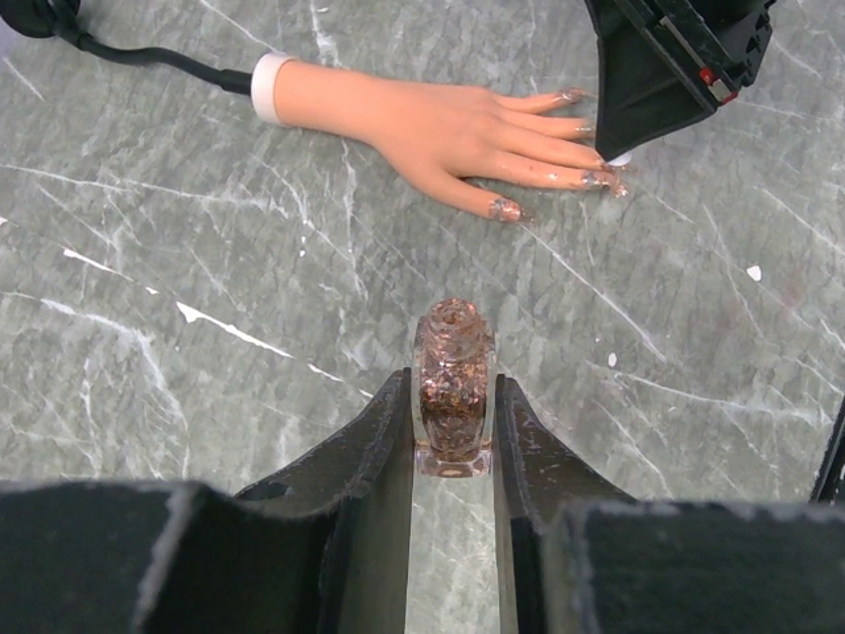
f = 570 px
point-to-point distance the small glittery brown bottle at (452,355)–the white cap at (273,60) - 35 centimeters.
the small glittery brown bottle at (452,355) measured width - 2 centimeters.
physical length of the small glittery brown bottle at (452,355) - 4 centimeters.
the small glittery brown bottle at (452,355)/the white cap at (273,60) farther from lens - The white cap.
